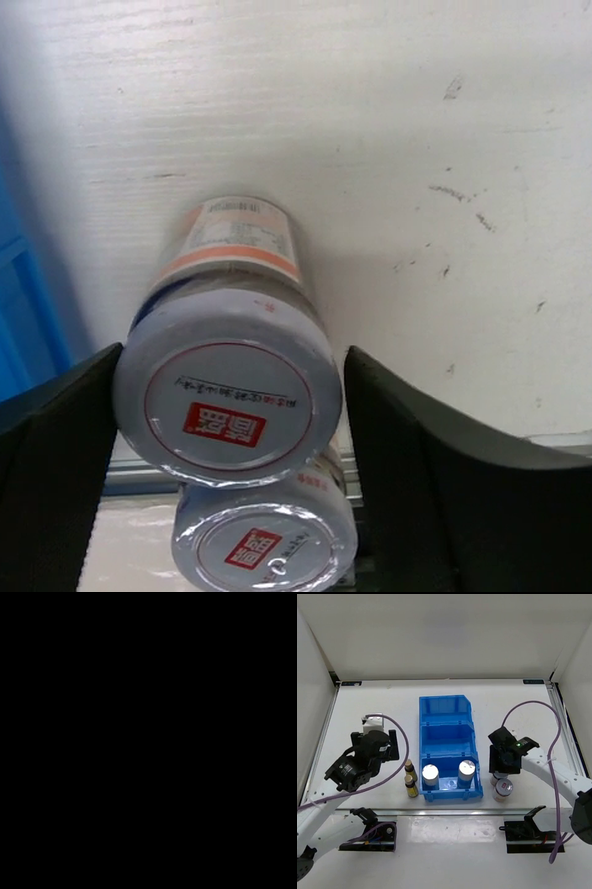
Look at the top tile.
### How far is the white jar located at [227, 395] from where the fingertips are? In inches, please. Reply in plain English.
1.1 inches away.

